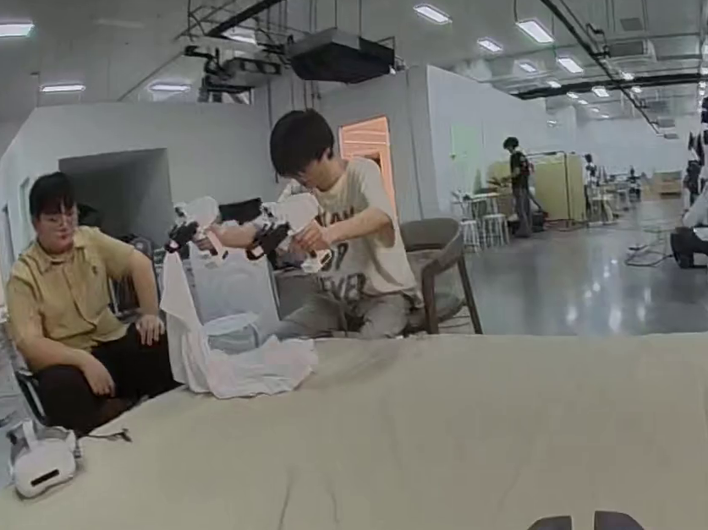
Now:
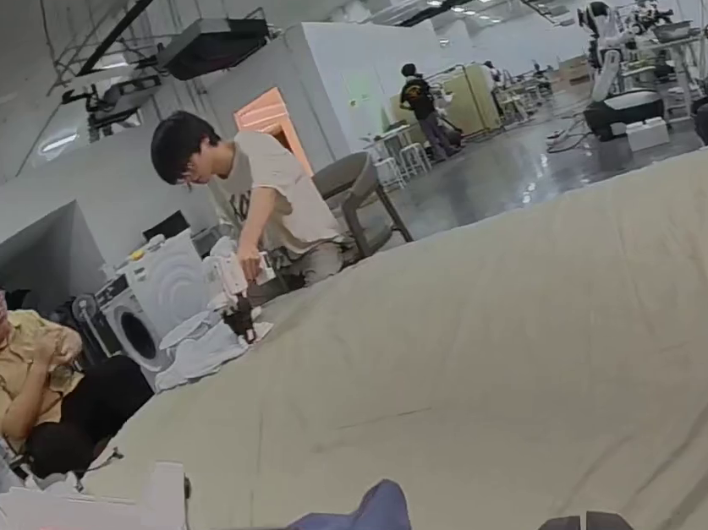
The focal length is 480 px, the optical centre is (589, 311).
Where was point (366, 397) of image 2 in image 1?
[411, 512]
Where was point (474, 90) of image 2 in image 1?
[568, 179]
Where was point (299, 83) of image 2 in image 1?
[408, 120]
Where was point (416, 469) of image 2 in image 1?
out of view
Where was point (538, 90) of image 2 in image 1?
[628, 195]
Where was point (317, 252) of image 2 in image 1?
[385, 301]
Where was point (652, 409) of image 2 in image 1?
out of view
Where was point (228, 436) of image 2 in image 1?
[249, 485]
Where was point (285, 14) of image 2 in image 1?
[414, 51]
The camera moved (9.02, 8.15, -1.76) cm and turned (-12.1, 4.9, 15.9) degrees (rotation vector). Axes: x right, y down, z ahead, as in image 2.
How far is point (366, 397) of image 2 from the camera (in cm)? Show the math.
In image 1: (411, 512)
Lens distortion: too large to triangulate
Estimated depth ≈ 61.1 cm
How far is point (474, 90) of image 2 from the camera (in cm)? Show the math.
In image 1: (568, 179)
Lens distortion: too large to triangulate
Estimated depth ≈ 662.6 cm
